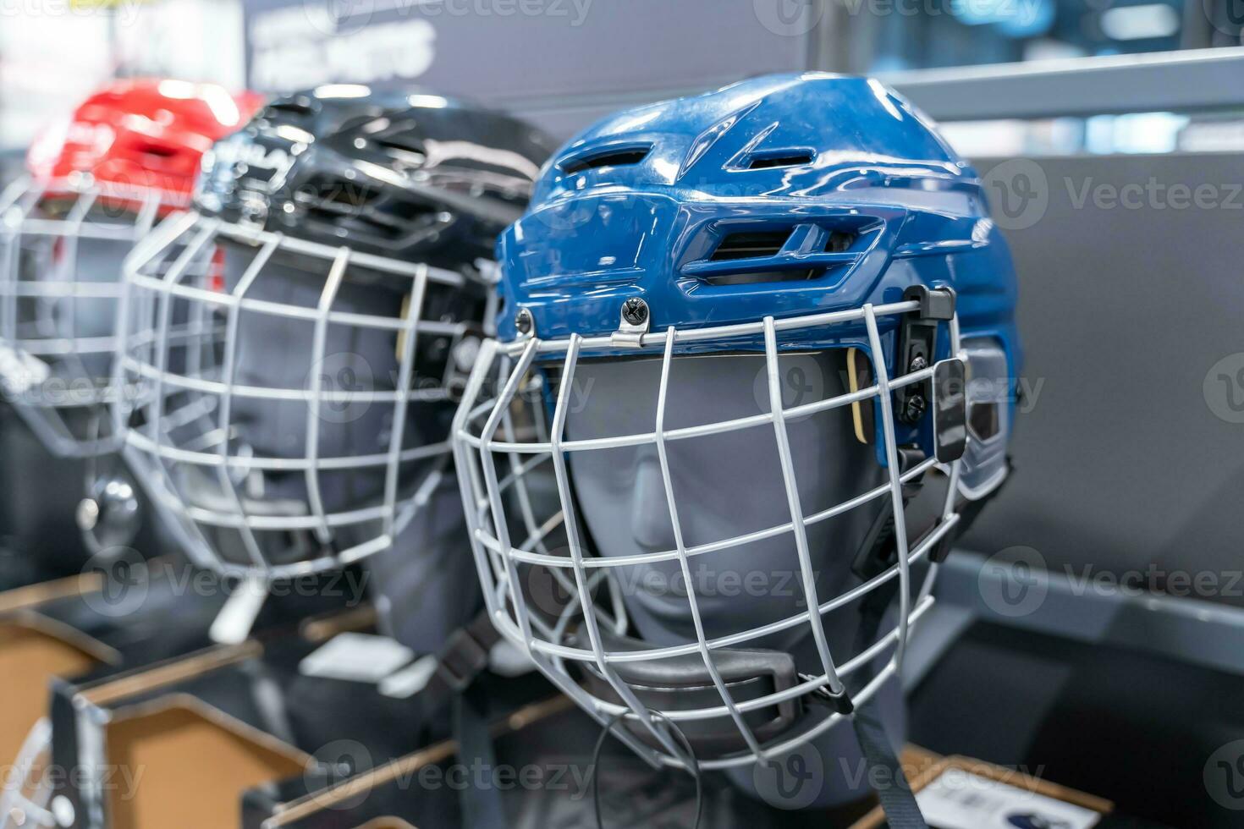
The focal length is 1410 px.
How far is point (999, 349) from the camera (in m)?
0.703
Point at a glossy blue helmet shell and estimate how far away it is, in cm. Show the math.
Location: (767, 193)
Edge pixels: (502, 238), (987, 208)
Span in pixels = √((987 − 502)² + (238 − 208)²) = 486 px
Real span ≈ 22.5 cm
Depth = focal length × real span ÷ span in pixels = 1410 × 22.5 ÷ 486 = 65.3 cm
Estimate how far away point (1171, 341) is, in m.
0.775
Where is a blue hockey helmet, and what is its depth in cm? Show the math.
Location: (736, 407)
Edge pixels: (642, 749), (831, 79)
Span in pixels = √((831 − 642)² + (749 − 79)²) = 696 px
Real span ≈ 32.9 cm
Depth = focal length × real span ÷ span in pixels = 1410 × 32.9 ÷ 696 = 66.7 cm
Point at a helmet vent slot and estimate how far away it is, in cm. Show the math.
Location: (606, 159)
Edge pixels: (561, 168), (651, 150)
Span in pixels = √((651 − 561)² + (168 − 150)²) = 92 px
Real span ≈ 4.4 cm
Depth = focal length × real span ÷ span in pixels = 1410 × 4.4 ÷ 92 = 67.4 cm
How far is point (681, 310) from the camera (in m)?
0.640
